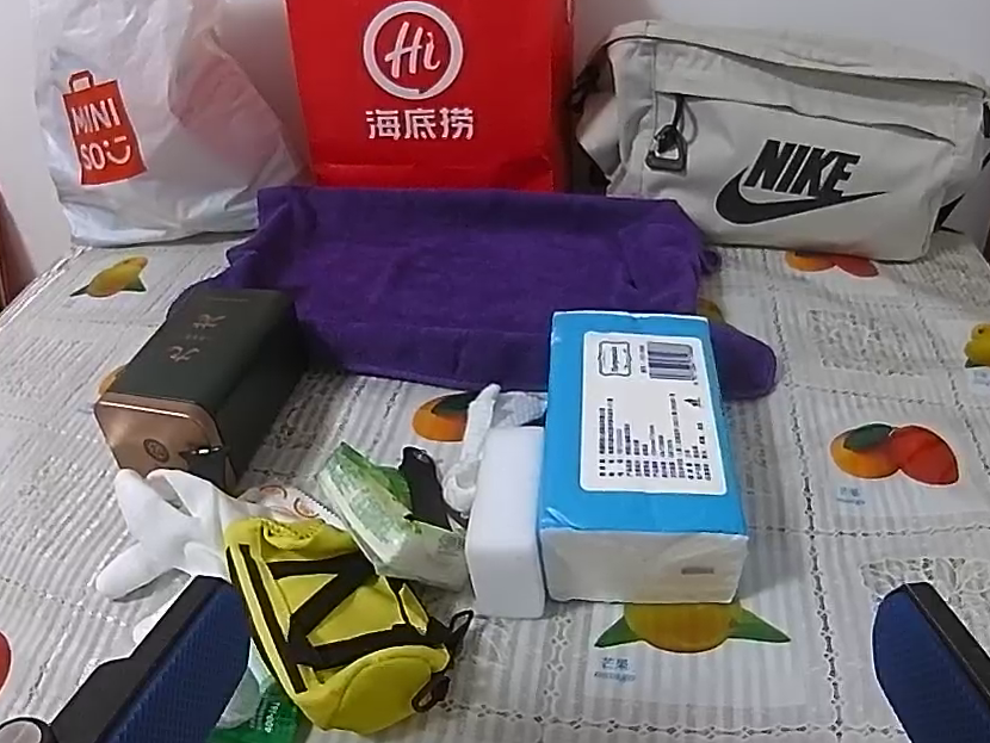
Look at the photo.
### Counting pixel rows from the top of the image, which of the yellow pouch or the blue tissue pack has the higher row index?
the yellow pouch

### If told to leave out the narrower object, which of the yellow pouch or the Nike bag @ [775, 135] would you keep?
the Nike bag

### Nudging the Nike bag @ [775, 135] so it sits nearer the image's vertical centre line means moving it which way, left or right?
left

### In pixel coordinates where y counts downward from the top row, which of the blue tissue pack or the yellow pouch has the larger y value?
the yellow pouch

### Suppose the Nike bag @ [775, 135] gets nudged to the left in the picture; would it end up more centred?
yes

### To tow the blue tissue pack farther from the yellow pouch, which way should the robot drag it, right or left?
right

